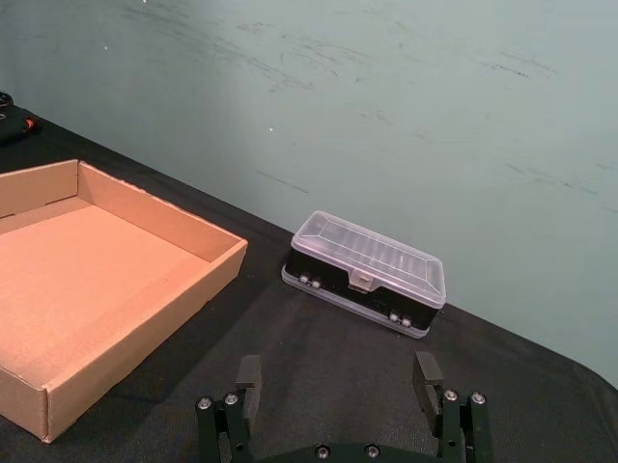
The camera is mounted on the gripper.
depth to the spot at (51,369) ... 22.4 centimeters
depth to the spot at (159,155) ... 84.1 centimeters
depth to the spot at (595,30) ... 51.4 centimeters
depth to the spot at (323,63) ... 65.2 centimeters
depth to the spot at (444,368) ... 34.3 centimeters
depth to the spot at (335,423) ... 25.7 centimeters
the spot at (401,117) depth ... 63.9 centimeters
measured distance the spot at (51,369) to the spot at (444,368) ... 30.4 centimeters
